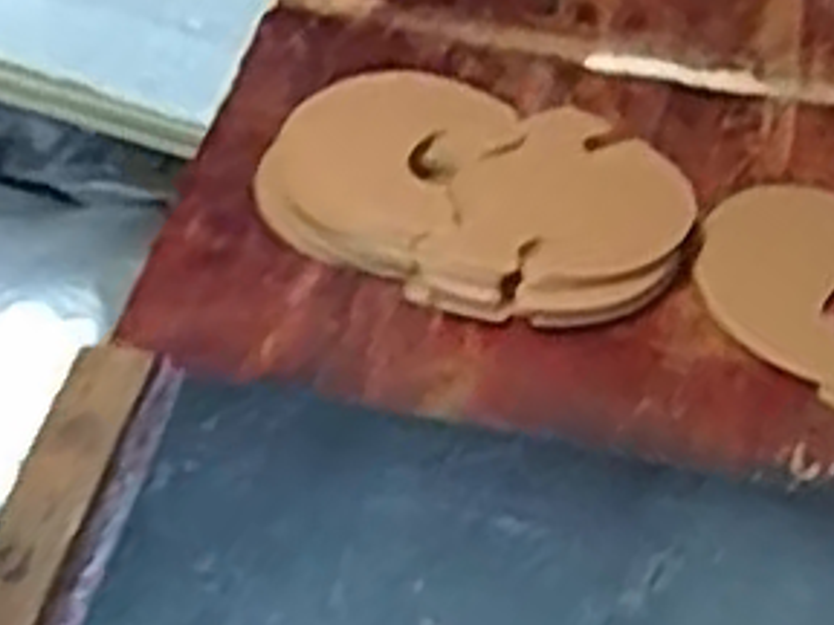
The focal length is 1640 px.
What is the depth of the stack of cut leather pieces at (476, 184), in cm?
71.9
